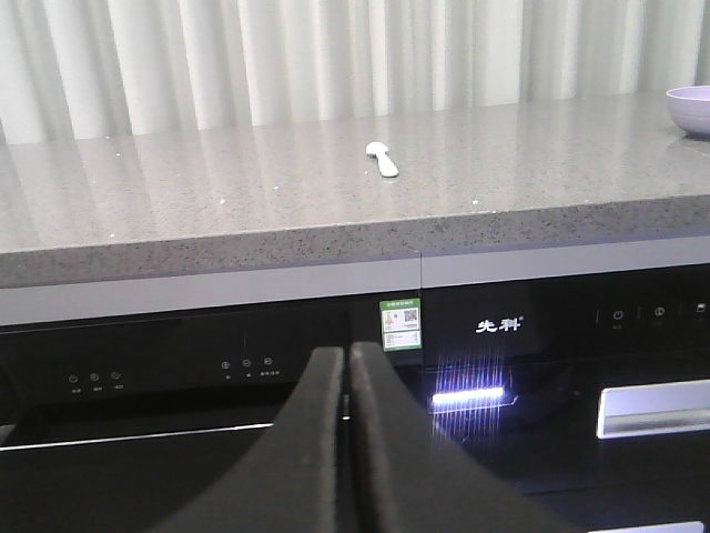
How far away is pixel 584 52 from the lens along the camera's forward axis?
1139 millimetres

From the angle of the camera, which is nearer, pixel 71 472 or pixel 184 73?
pixel 71 472

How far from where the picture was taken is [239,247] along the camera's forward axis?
1.902 feet

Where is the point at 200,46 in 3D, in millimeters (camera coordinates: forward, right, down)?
(1126, -285, -403)

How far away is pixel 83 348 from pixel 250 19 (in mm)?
747

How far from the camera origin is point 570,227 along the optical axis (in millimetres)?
577

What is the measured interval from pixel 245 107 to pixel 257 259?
686mm

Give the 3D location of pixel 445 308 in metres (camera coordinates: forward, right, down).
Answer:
(0.626, 0.119, 0.072)

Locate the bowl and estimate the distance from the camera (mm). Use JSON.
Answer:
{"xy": [690, 110], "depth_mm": 744}

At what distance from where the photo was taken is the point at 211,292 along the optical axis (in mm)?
605

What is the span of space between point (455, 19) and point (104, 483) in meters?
1.003

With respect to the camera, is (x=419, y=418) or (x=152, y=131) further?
(x=152, y=131)

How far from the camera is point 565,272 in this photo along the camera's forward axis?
61.0 centimetres

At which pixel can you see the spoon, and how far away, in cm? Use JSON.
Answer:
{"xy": [383, 158], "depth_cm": 78.2}

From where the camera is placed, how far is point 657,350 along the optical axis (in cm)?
65.4

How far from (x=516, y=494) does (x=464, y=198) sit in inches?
22.40

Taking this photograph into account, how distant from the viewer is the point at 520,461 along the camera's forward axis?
714 millimetres

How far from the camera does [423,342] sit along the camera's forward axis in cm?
64.3
